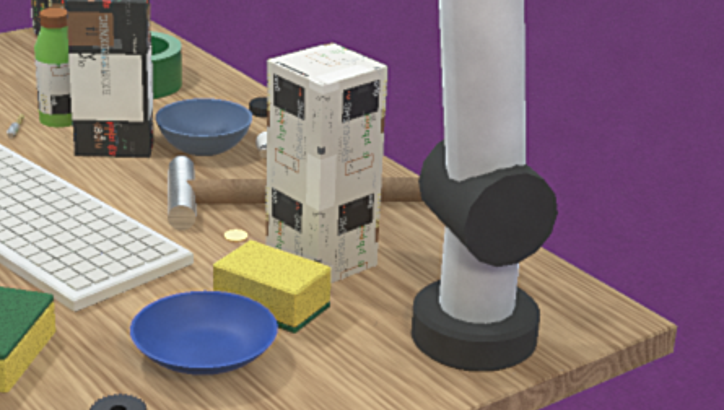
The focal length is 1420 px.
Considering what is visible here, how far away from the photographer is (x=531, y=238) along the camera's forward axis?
1.109 metres

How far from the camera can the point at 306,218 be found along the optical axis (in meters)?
1.236

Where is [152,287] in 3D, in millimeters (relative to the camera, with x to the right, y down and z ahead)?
(-185, 72, 1246)

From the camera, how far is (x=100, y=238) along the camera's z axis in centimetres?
128.8

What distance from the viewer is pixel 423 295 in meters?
1.184

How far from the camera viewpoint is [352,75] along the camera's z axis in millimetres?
1189

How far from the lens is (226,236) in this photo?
1333 millimetres

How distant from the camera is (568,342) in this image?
1.193 meters

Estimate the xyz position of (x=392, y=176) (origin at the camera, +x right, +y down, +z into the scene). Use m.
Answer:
(0.032, -0.029, 1.472)

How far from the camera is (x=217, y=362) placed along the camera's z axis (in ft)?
3.725

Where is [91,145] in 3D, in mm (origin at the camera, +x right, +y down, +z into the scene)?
(-282, -62, 1478)

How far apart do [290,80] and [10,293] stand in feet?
0.956

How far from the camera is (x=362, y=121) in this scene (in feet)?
3.988
